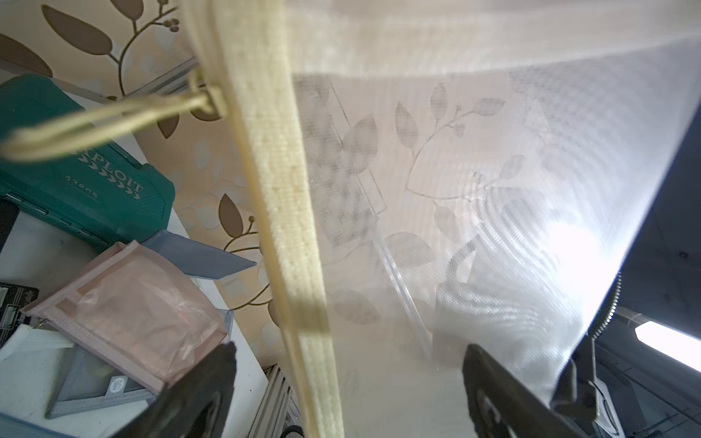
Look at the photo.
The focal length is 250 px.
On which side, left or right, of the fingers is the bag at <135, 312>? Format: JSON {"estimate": "left"}
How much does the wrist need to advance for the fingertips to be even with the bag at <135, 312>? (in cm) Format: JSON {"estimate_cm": 17.7}
